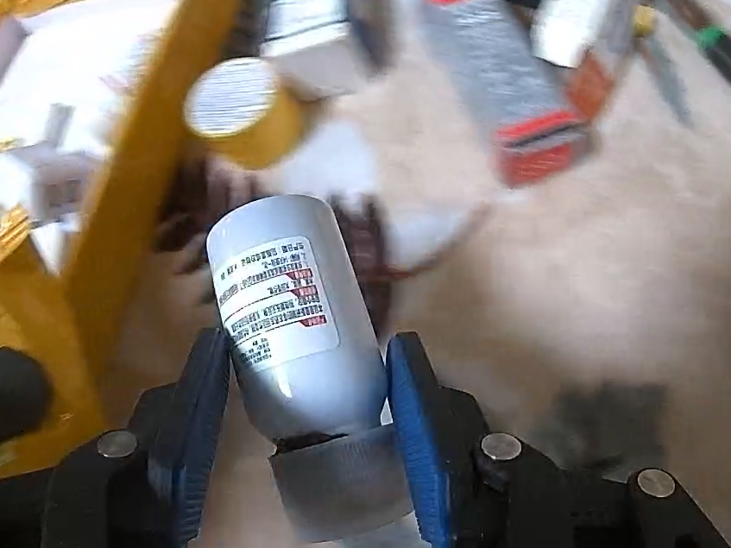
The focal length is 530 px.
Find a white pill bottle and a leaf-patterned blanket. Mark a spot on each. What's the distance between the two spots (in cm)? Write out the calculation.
White pill bottle: pixel (304, 348), depth ≈ 10.8 cm
Leaf-patterned blanket: pixel (668, 301), depth ≈ 14.7 cm
Gap across the image ≈ 12.1 cm
Depth gap = 14.7 − 10.8 = 3.9 cm
Distance = √(gap across the image² + depth gap²) = √(12.1² + 3.9²) = 12.7 cm
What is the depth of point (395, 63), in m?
0.225
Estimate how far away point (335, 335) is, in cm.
11.0
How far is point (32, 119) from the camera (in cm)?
31.2
